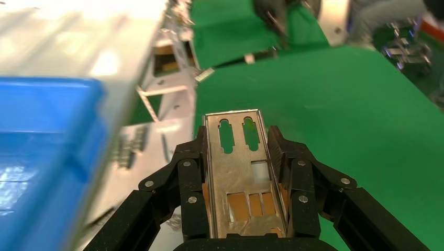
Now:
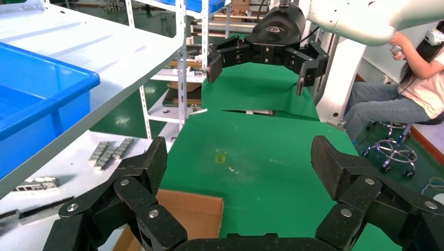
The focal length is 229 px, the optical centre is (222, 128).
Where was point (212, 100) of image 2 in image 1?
[207, 55]
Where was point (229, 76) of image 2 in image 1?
[217, 23]
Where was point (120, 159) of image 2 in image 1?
[141, 152]
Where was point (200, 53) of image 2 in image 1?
[174, 5]
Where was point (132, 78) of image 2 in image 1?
[132, 65]
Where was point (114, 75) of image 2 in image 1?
[108, 68]
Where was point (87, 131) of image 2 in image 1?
hidden
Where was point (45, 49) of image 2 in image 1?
[7, 62]
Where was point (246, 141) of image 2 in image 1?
[271, 93]
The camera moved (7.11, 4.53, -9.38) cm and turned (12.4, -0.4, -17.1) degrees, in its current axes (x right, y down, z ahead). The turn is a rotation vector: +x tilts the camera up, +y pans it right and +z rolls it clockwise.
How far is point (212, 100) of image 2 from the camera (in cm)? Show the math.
Same point in image 1: (207, 55)
Lens distortion: small
Without the rotation = (207, 55) rotated by (-12.4, 0.4, 17.1) degrees = (223, 105)
Disparity in x = 223 - 212 = 11 px
Pixels from centre = 223 - 222 = 1 px
Depth = (focal length * move right - pixels from centre * move ahead) / disparity = (229 * 7.11 - 1 * (-9.38)) / 11 = (1628.19 - (-9.38)) / 11 = 1637.57 / 11 = 148.9 cm
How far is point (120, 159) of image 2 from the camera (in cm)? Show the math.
Same point in image 1: (141, 152)
Lens distortion: small
Without the rotation = (141, 152) rotated by (-12.4, 0.4, 17.1) degrees = (129, 177)
Disparity in y = 177 - 159 = 18 px
Pixels from centre = 177 - 128 = 49 px
Depth = (focal length * move down - pixels from centre * move ahead) / disparity = (229 * 4.53 - 49 * (-9.38)) / 18 = (1037.37 - (-459.62)) / 18 = 1496.99 / 18 = 83.2 cm
